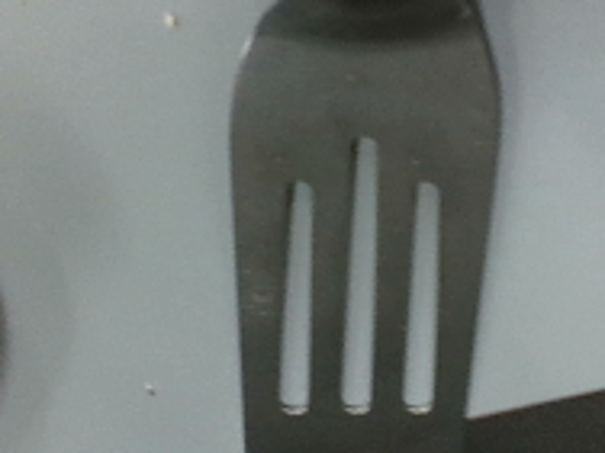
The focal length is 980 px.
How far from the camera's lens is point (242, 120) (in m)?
0.152

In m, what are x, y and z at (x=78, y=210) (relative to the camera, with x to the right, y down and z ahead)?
(-0.037, -0.003, 0.165)

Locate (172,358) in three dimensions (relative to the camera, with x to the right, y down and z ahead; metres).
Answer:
(-0.024, 0.024, 0.179)

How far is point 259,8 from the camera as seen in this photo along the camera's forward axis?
0.148 m

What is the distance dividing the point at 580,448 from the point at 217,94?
14.1 cm

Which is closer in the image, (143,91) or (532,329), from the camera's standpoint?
(143,91)

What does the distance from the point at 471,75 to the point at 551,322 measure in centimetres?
5.1

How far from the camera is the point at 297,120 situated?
15.2 centimetres

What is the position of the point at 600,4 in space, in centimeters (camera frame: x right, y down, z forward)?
(4.5, -3.3, 14.7)

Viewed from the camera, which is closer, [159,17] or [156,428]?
[159,17]

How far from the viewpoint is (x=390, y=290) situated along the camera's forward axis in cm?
16.9

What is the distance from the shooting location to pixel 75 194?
163 millimetres

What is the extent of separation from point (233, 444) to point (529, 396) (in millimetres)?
57

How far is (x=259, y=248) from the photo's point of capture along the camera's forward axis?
0.541ft

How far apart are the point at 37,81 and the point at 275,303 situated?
0.054 m

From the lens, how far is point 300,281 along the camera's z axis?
17.1 centimetres

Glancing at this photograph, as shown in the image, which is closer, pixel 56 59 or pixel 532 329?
pixel 56 59

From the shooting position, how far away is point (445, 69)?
148 millimetres

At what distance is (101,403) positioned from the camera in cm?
18.5

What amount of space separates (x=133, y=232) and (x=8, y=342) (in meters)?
0.033
